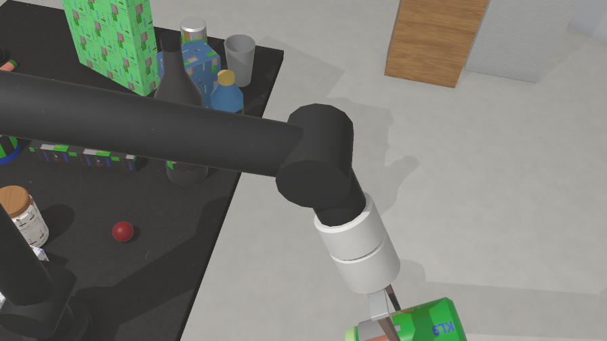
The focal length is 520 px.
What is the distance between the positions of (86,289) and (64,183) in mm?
229

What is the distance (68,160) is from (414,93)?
5.996 ft

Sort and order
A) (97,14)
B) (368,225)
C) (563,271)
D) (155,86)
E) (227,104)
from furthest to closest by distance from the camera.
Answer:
(563,271) → (155,86) → (97,14) → (227,104) → (368,225)

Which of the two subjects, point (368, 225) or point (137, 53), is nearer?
point (368, 225)

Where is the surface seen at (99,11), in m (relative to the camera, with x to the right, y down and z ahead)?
(-0.392, -0.307, 1.005)

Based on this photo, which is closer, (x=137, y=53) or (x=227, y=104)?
(x=227, y=104)

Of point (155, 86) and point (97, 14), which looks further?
point (155, 86)

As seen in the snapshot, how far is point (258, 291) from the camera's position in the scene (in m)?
1.743

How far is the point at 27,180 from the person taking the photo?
3.107 ft

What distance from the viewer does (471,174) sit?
2168 millimetres

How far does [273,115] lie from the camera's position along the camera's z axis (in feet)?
7.572

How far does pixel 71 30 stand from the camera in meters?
1.106

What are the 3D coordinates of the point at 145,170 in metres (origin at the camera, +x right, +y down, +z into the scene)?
(-0.297, -0.001, 0.985)

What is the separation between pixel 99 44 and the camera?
1.081m

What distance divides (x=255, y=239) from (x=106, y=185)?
967 mm

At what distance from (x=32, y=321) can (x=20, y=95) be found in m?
0.353

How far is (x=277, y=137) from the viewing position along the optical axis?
18.95 inches

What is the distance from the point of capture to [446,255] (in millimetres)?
1896

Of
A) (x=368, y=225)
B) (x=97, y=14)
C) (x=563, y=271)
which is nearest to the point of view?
(x=368, y=225)

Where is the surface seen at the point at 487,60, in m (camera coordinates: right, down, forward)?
(0.903, -0.541, 2.567)

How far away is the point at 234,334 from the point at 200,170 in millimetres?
858

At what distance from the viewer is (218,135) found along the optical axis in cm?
46.4

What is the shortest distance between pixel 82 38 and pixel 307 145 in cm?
82.1
